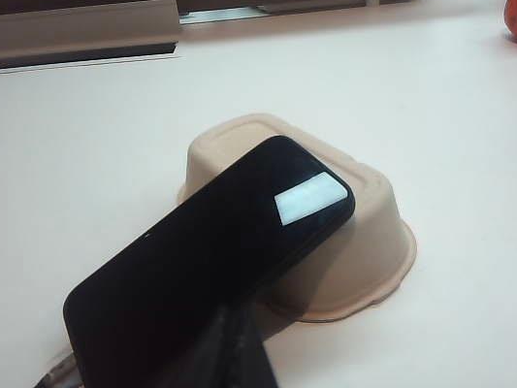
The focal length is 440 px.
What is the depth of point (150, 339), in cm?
21.3
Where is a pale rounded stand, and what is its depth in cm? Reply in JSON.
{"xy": [361, 264], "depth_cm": 25.1}
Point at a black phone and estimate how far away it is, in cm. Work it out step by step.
Pixel: (139, 317)
Edges: (79, 370), (331, 172)
Size in the image = √((331 - 79)² + (370 - 172)²) = 320 px
True size ≈ 16.1 cm
Depth = focal length × true size / size in the image = 440 × 16.1 / 320 = 22.1 cm
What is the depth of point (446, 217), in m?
0.314
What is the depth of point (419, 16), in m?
0.704
